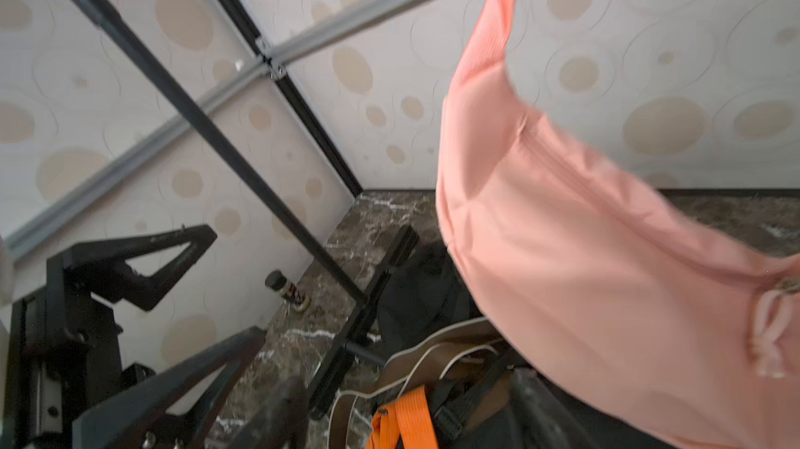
Tell me how much farther the gripper must advance to line up with the pink backpack at (x=697, y=335).
[1] 32 millimetres
[2] 68 millimetres
-> [2] 68 millimetres
how far left or right do the fingers have to go to be in line with the pink backpack at (x=697, y=335)
[1] right 162 millimetres
[2] left 162 millimetres
-> [1] right 162 millimetres
